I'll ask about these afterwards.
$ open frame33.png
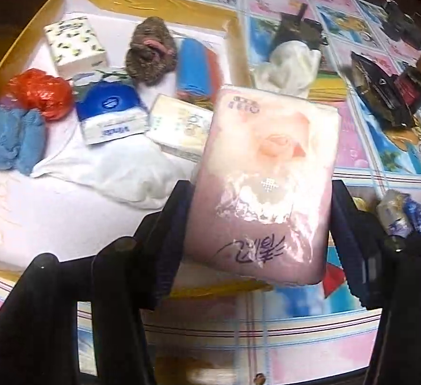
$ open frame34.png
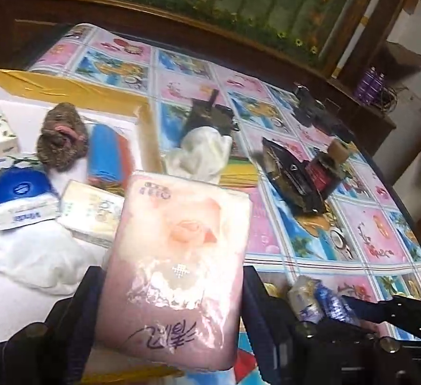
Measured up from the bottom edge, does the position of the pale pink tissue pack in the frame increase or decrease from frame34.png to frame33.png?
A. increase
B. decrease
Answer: A
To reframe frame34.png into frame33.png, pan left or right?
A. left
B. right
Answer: A
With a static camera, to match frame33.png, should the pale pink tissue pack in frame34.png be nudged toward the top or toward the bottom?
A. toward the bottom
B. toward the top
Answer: B
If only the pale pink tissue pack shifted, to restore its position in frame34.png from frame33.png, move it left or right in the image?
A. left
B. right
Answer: A
